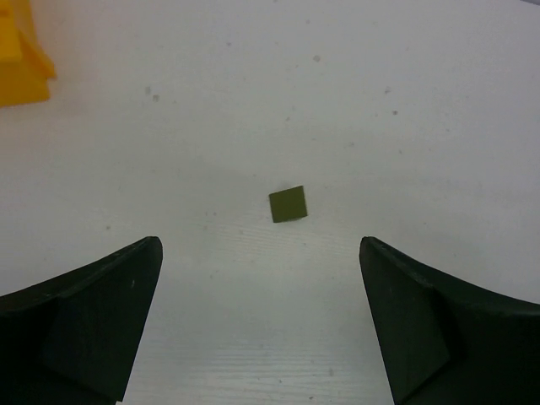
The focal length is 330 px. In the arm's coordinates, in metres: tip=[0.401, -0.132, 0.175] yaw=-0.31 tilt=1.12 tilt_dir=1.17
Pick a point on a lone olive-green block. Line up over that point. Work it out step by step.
Lone olive-green block: pixel (288, 204)
Where the gripper would land: (230, 277)
Error right in the image ≈ 0.051 m
Error up in the image ≈ 0.068 m
Image right, in the arm's axes = (cos(yaw), sin(yaw)) = (cos(-0.31), sin(-0.31)) = (0.952, -0.305)
Image up, in the arm's axes = (-sin(yaw), cos(yaw)) = (0.305, 0.952)
Move = error right × image right + error up × image up = 0.051 × (0.952, -0.305) + 0.068 × (0.305, 0.952) = (0.069, 0.049) m
Target = tip + move = (0.401, -0.132) + (0.069, 0.049) = (0.470, -0.083) m
Distance to move = √(0.069² + 0.049²) = 0.085 m
Already lined up (within 0.02 m)? 0.085 ≥ 0.02, so no
